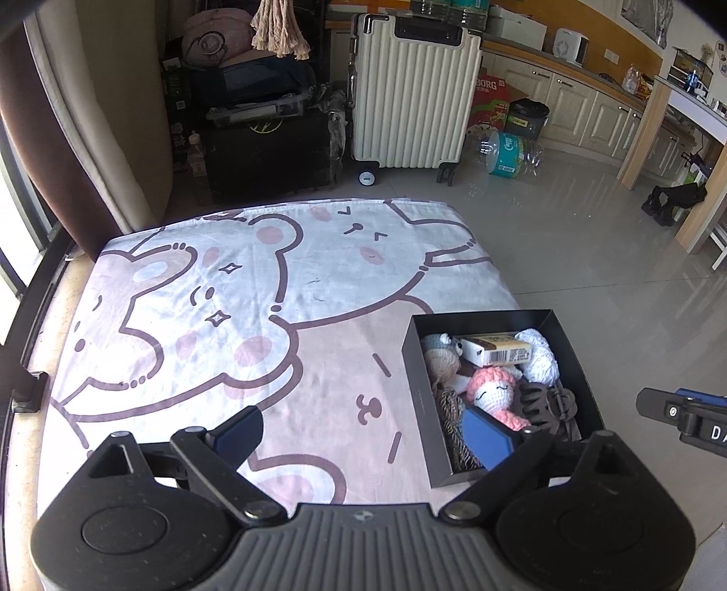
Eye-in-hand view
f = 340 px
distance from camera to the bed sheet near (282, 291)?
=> 46.8 centimeters from the camera.
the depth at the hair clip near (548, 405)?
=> Close to 33.1 centimeters.
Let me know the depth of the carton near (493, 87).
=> Somewhere near 100.9 centimeters.
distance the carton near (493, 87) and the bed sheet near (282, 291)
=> I'd say 123.5 centimeters.
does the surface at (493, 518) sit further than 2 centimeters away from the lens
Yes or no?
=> yes
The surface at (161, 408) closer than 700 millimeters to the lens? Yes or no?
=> yes
